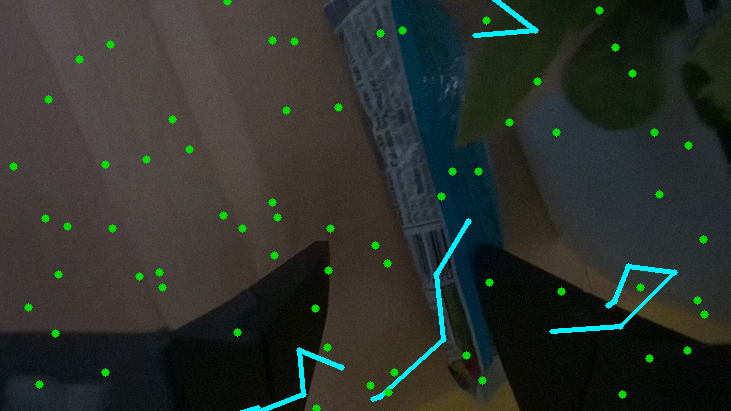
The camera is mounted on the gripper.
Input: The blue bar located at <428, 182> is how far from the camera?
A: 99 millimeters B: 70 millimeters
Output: A
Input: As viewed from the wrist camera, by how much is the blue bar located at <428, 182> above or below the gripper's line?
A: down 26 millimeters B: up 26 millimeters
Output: B
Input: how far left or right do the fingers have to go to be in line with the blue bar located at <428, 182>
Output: Right 7 millimeters
